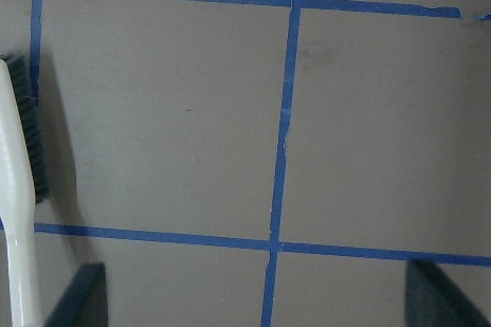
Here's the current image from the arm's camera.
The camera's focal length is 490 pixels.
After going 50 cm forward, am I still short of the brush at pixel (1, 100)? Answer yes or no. no
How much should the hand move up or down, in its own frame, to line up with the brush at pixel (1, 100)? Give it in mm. It's 27 mm up.
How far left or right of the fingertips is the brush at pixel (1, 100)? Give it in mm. Approximately 199 mm left.
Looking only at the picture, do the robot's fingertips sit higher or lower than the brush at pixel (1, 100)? In the picture, the robot's fingertips appear lower than the brush at pixel (1, 100).
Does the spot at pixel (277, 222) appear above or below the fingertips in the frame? The spot at pixel (277, 222) appears above the fingertips in the frame.
